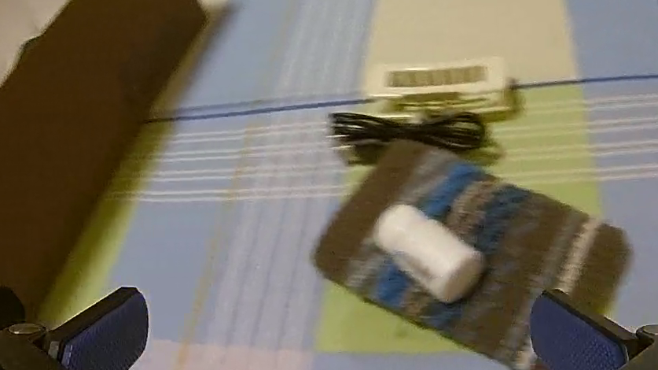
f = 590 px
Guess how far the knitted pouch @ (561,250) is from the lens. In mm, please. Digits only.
263
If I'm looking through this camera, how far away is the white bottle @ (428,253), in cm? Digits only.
25.8
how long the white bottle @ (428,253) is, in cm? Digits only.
5.5
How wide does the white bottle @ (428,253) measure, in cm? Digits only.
2.8
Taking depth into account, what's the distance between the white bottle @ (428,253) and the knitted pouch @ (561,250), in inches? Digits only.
2.6
